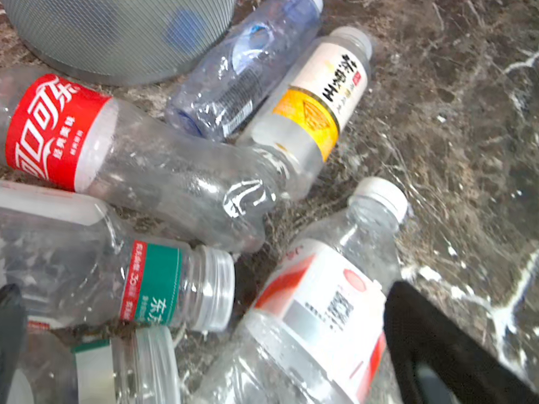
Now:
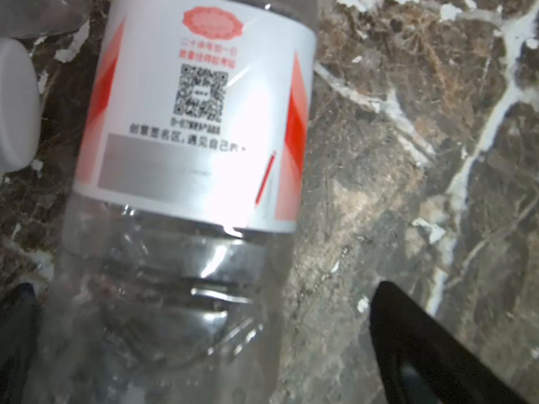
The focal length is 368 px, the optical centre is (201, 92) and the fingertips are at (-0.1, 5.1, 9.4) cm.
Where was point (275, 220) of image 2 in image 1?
[355, 396]
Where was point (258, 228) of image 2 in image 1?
[345, 393]
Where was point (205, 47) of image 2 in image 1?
[349, 289]
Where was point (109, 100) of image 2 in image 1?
[298, 285]
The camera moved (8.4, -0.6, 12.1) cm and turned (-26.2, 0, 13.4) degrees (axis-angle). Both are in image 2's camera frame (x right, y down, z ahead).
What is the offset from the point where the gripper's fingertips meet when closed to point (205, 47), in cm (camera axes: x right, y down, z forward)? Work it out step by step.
Same point in image 1: (349, 289)
Lens distortion: small
With the camera's turn undone = (349, 289) rotated by (26.2, 0, -13.4) degrees = (353, 72)
Shift in x = 353 - 205 = 148 px
Pixels from centre = 353 - 201 = 152 px
Depth = (focal length * move right - pixels from centre * move ahead) / shift = (368 * 8.4 - 152 * 12.1) / 148 = (3091.2 - 1839.2) / 148 = 1252 / 148 = 8.5 cm
Right of the camera = (x - centre x) * depth / focal length = (205 - 201) * 8.5 / 368 = 0.1 cm
Down from the camera = (y - centre y) * depth / focal length = (47 - 92) * 8.5 / 368 = -1.0 cm
From the fingertips = (right, down, depth) - fingertips = (0.1, -1.0, 8.5) - (-0.1, 5.1, 9.4) = (0.2, -6.1, -0.9) cm
Would the fingertips close on that exact spot? no
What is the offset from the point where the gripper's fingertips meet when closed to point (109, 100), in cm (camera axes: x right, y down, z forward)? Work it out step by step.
Same point in image 1: (298, 285)
Lens distortion: small
With the camera's turn undone = (298, 285) rotated by (26.2, 0, -13.4) degrees = (307, 79)
Shift in x = 307 - 109 = 198 px
Pixels from centre = 307 - 201 = 106 px
Depth = (focal length * move right - pixels from centre * move ahead) / shift = (368 * 8.4 - 106 * 12.1) / 198 = (3091.2 - 1282.6) / 198 = 1808.6 / 198 = 9.1 cm
Right of the camera = (x - centre x) * depth / focal length = (109 - 201) * 9.1 / 368 = -2.3 cm
Down from the camera = (y - centre y) * depth / focal length = (100 - 92) * 9.1 / 368 = 0.2 cm
From the fingertips = (right, down, depth) - fingertips = (-2.3, 0.2, 9.1) - (-0.1, 5.1, 9.4) = (-2.2, -4.9, -0.3) cm
Would the fingertips close on that exact spot? no
